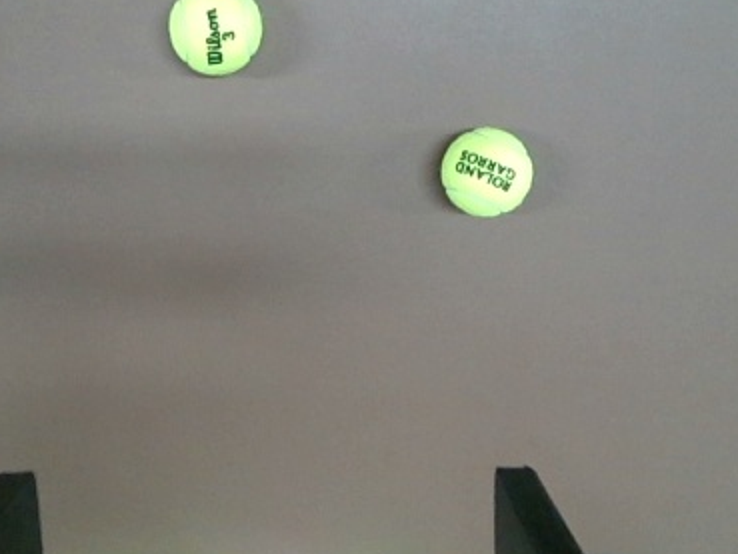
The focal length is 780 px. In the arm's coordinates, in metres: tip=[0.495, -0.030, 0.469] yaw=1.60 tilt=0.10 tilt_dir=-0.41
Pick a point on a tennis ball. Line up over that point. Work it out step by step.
Tennis ball: at (215, 23)
Going straight down, the gripper lands at: (325, 152)
Error right in the image ≈ -0.075 m
Error up in the image ≈ 0.102 m
Image right, in the arm's axes = (cos(yaw), sin(yaw)) = (cos(1.60), sin(1.60)) = (-0.029, 1.000)
Image up, in the arm's axes = (-sin(yaw), cos(yaw)) = (-1.000, -0.029)
Move = error right * image right + error up * image up = -0.075 * (-0.029, 1.000) + 0.102 * (-1.000, -0.029) = (-0.100, -0.078) m
Target = tip + move = (0.495, -0.030) + (-0.100, -0.078) = (0.395, -0.108) m
Distance to move = sqrt((-0.100)^2 + (-0.078)^2) = 0.127 m
Lined up to begin with (within 0.02 m)? 0.127 >= 0.02, so no
